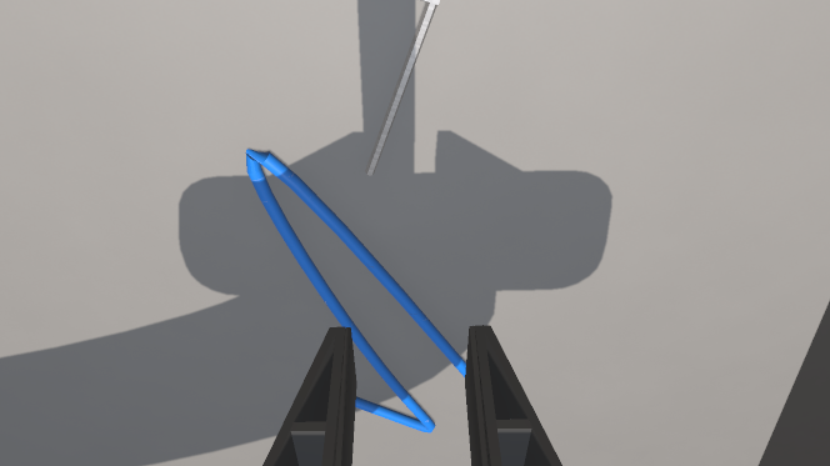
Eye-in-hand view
[request] How far do I shift left or right to line up with the hex key? In mm, please. Roughly is fine. Write numbers in words.
[reply] Right one millimetre.
[request] Determine whether the surface at <20, 279> is within 100 millimetres of the end-effector fingertips.
[reply] Nope.
[request] What's the approach distance from the fingertips to the hex key? In mm, please. Roughly is fine. Write numbers in words.
[reply] One hundred millimetres.
[request] tcp to the surface at <101, 139> along the approach axis, how far
In mm, please. Roughly is fine. Write numbers in words.
[reply] One hundred two millimetres.
[request] can u tell if the surface at <101, 139> is left or right of gripper
[reply] Left.
